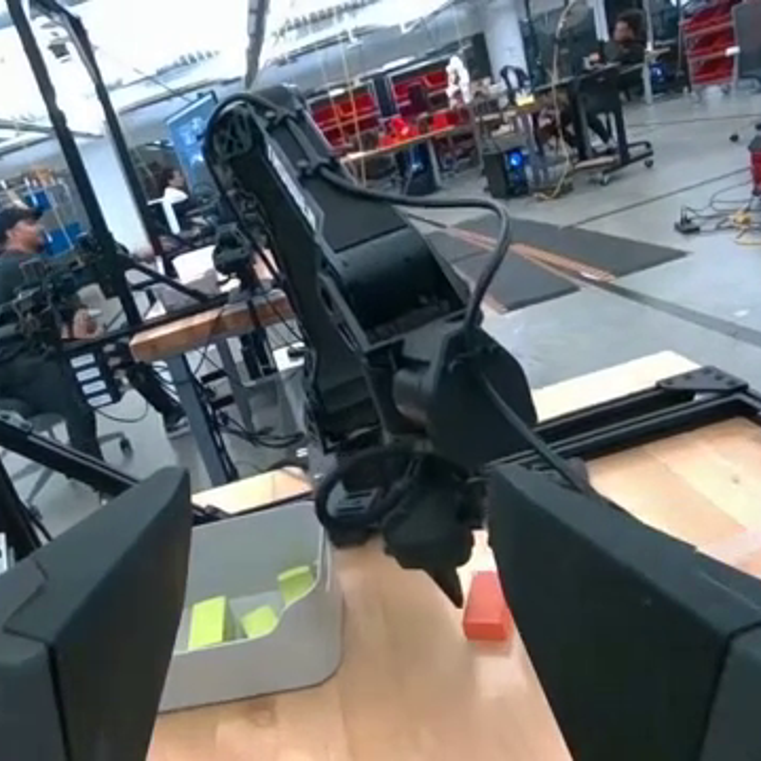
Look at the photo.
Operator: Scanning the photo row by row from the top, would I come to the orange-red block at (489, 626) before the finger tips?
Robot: no
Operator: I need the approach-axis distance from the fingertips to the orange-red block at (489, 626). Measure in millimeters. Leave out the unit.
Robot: 301
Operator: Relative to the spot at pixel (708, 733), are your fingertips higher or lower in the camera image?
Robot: higher
